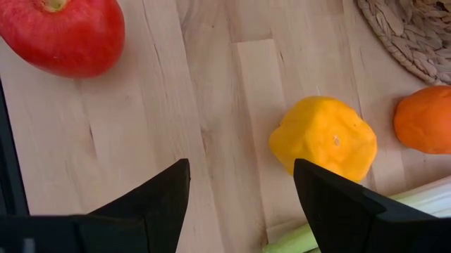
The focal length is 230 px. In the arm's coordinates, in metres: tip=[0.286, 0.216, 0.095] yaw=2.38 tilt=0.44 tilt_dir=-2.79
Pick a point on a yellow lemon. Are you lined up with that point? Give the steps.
Yellow lemon: pixel (323, 138)
Going straight down, the gripper lands at: (212, 150)
Error right in the image ~ 0.070 m
Error up in the image ~ 0.013 m
Image right, in the arm's axes = (cos(yaw), sin(yaw)) = (cos(2.38), sin(2.38)) = (-0.724, 0.690)
Image up, in the arm's axes = (-sin(yaw), cos(yaw)) = (-0.690, -0.724)
Move = error right * image right + error up * image up = 0.070 * (-0.724, 0.690) + 0.013 * (-0.690, -0.724) = (-0.060, 0.039) m
Target = tip + move = (0.286, 0.216) + (-0.060, 0.039) = (0.226, 0.255) m
Length of the move = sqrt((-0.060)**2 + 0.039**2) = 0.072 m
Lined up (within 0.02 m)? 0.072 >= 0.02, so no
